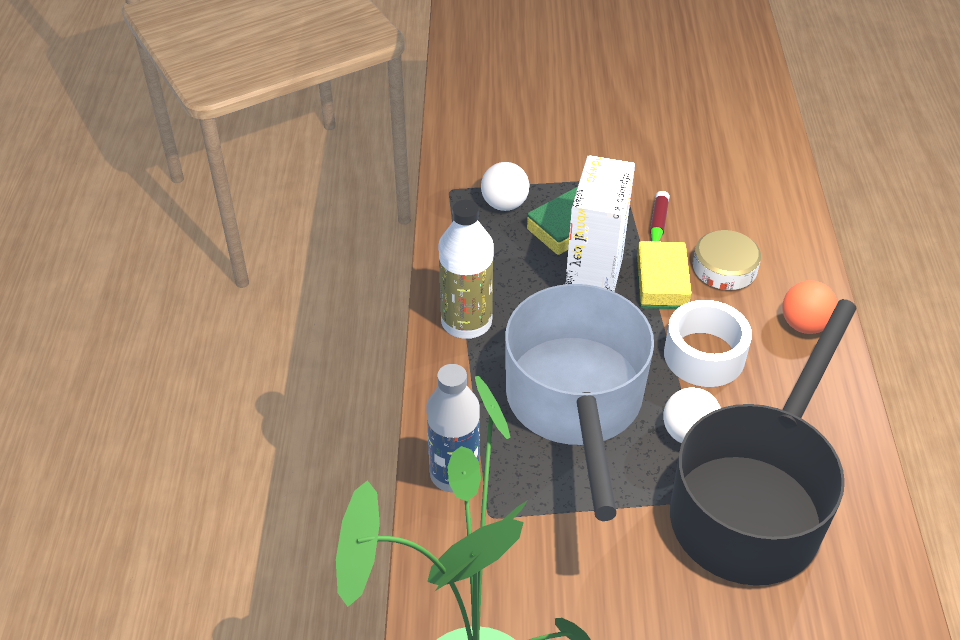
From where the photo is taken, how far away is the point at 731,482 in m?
1.288

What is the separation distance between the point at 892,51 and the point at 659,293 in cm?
183.2

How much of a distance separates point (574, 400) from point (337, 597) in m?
0.806

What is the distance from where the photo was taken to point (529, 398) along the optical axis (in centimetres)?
129.9

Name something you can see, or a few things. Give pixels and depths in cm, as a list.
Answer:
- can (726, 260): 148.3 cm
- box (599, 222): 136.5 cm

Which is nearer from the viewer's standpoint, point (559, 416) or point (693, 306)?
point (559, 416)

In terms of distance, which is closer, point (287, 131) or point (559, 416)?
point (559, 416)

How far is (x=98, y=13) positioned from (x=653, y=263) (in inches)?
83.99

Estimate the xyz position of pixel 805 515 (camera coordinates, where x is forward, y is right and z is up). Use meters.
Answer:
(1.259, 0.357, -0.215)

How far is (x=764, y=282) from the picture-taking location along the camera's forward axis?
150.6 cm

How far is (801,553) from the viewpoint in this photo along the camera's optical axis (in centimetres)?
117.2

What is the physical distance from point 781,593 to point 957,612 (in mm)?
846

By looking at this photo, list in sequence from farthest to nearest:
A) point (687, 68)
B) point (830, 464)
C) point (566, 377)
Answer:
point (687, 68), point (566, 377), point (830, 464)

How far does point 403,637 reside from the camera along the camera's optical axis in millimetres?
1165

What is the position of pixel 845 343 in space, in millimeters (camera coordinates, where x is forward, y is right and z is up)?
(1434, 457, -29)

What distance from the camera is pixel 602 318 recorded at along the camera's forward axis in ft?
4.582

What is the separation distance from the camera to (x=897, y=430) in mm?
2129

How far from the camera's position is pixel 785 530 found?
1.246 meters
